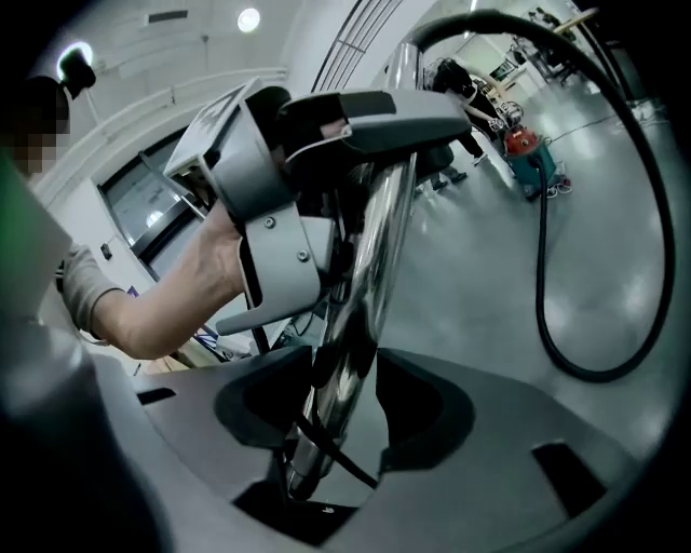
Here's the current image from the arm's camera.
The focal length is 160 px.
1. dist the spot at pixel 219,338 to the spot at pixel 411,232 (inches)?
102.5 inches
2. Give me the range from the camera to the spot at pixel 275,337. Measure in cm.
174.3 centimeters
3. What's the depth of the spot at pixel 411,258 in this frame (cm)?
184.2 centimeters
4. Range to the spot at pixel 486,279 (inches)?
32.6 inches
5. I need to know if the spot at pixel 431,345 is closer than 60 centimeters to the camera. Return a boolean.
false
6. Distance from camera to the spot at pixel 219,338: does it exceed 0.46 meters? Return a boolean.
true
